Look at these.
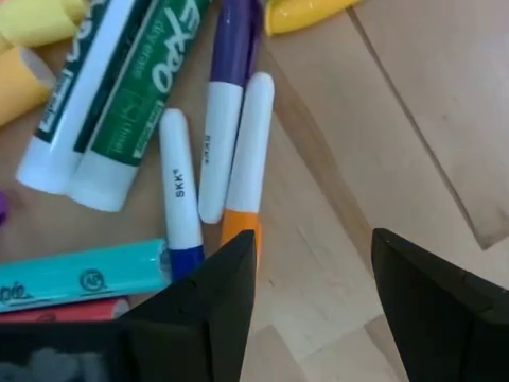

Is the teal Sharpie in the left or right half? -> left
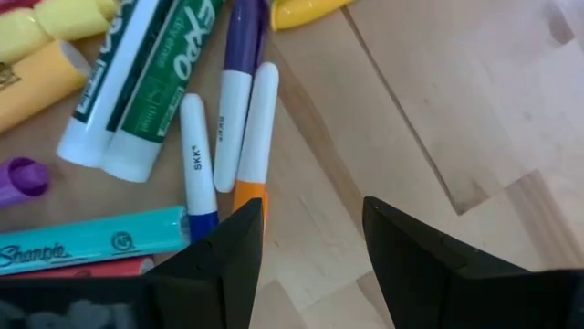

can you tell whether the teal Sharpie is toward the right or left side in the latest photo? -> left
